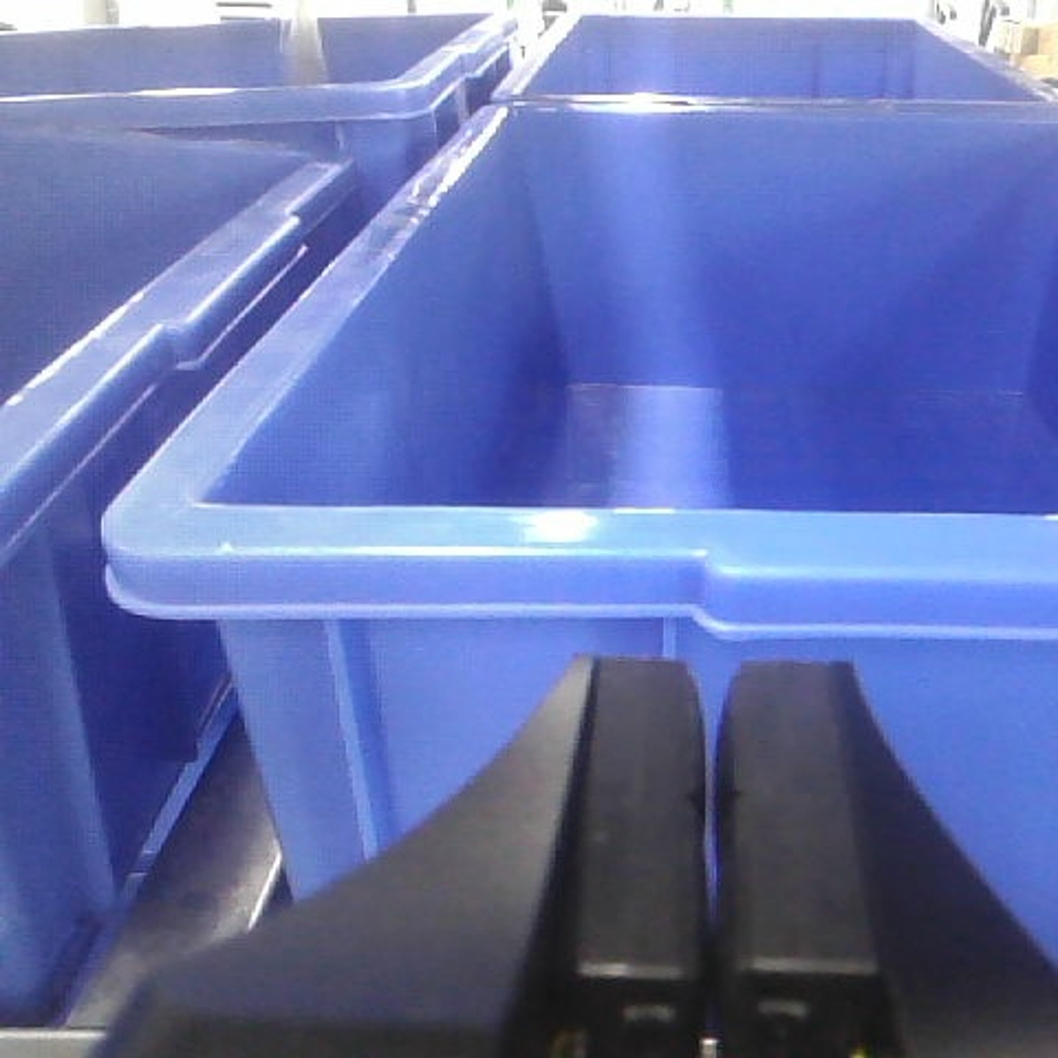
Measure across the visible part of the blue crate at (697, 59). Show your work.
Actual size ≈ 34.0 cm
Opposite edges: (530, 56), (1006, 65)
Size in the image = √((1006 - 530)² + (65 - 56)²) = 476 px
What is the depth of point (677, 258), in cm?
64.7
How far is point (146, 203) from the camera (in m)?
0.517
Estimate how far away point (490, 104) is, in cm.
63.3
